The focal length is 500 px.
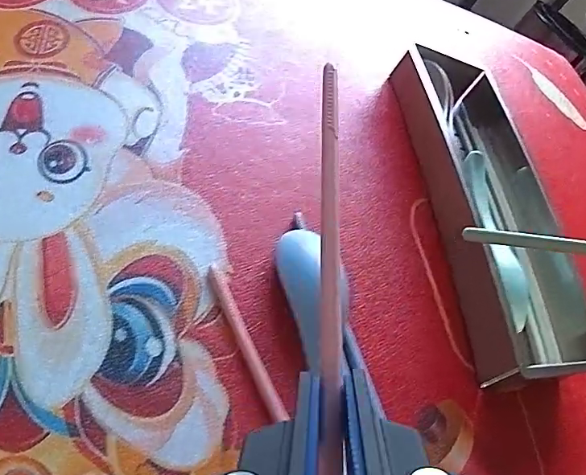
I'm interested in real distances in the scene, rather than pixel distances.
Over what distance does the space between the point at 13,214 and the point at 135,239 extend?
66 millimetres

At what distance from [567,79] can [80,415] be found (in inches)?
29.41

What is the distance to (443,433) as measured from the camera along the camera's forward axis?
24.8 centimetres

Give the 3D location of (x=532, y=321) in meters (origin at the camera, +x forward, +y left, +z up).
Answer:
(0.315, -0.167, -0.058)

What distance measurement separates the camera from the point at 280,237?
0.857 feet

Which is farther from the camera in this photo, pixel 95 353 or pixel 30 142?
pixel 30 142

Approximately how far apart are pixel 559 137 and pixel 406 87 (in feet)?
0.818

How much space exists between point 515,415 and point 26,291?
0.285 meters

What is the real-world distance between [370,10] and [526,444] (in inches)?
16.96

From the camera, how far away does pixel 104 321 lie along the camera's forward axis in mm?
212

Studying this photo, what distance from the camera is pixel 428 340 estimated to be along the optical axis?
0.915 feet

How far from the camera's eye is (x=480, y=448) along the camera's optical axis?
0.252m

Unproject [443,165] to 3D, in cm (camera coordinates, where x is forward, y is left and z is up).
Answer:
(33.0, -10.4, 5.0)

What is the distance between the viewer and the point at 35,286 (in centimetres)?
20.7

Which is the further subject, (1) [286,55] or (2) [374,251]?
(1) [286,55]

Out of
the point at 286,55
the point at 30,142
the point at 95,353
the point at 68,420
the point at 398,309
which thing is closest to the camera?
the point at 68,420

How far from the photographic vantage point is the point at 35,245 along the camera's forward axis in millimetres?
216

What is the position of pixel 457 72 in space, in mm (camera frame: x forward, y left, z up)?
(416, -147, 152)

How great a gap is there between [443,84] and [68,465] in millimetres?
378

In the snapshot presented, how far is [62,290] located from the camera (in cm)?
21.1

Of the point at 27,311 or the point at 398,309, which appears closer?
the point at 27,311

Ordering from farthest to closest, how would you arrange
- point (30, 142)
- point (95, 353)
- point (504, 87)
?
point (504, 87) > point (30, 142) > point (95, 353)

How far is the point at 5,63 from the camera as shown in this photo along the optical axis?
263 millimetres
